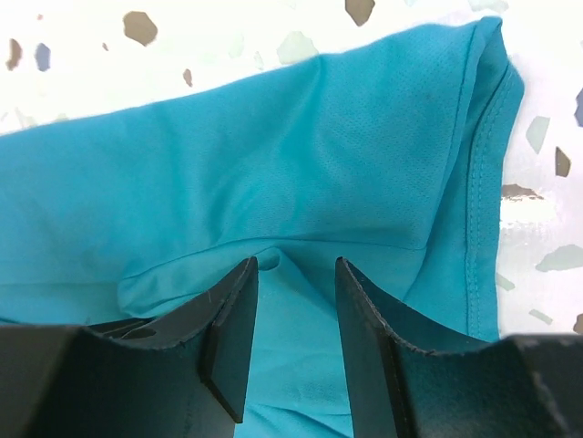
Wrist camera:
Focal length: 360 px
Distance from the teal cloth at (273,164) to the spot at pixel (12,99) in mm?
181
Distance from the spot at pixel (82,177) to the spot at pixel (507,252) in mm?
238
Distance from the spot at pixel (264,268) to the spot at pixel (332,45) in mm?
110
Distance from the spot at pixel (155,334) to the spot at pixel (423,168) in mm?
115
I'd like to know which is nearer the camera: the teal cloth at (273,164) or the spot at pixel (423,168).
spot at pixel (423,168)
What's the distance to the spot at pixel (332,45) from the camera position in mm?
158
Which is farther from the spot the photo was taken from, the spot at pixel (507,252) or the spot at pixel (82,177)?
spot at pixel (82,177)
